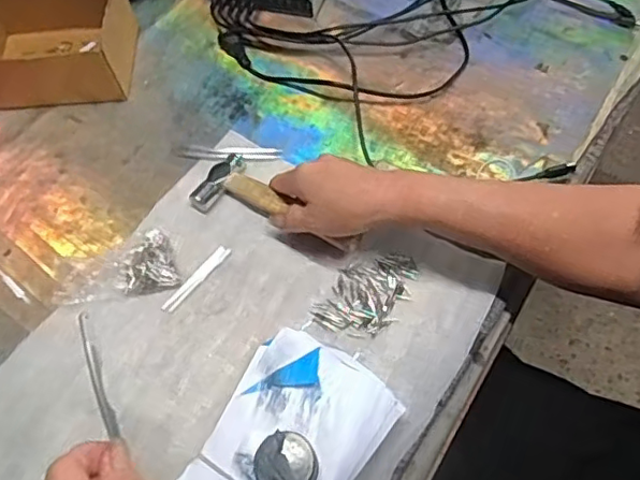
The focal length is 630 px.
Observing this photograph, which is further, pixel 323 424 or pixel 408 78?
pixel 408 78

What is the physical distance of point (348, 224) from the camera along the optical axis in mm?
474

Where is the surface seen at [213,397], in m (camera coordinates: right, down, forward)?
(-0.080, 0.119, 0.482)

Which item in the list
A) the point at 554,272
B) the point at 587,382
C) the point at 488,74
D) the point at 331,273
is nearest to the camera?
the point at 554,272

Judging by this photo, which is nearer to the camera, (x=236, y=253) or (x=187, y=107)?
(x=236, y=253)

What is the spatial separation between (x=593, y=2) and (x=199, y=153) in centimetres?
42.8

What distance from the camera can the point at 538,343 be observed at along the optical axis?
3.296 feet

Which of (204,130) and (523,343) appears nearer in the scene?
(204,130)

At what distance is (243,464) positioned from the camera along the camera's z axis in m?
0.417

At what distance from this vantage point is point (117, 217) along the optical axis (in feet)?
1.846

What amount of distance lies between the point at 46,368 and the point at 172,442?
0.120m

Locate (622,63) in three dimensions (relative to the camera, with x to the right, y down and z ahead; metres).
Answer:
(0.297, -0.173, 0.600)

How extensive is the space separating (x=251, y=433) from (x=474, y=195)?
0.221 metres

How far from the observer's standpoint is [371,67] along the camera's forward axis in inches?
24.62

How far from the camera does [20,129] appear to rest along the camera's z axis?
2.066ft

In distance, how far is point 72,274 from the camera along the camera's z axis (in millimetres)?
512

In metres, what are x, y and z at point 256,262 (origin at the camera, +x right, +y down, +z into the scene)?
(-0.053, 0.019, 0.532)

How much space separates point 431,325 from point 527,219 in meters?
0.124

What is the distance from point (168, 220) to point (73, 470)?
10.09 inches

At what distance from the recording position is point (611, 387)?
37.72 inches

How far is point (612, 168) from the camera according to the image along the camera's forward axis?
1112 mm

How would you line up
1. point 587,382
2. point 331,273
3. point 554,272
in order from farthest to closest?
point 587,382, point 331,273, point 554,272

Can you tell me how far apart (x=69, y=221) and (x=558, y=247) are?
40.9 cm
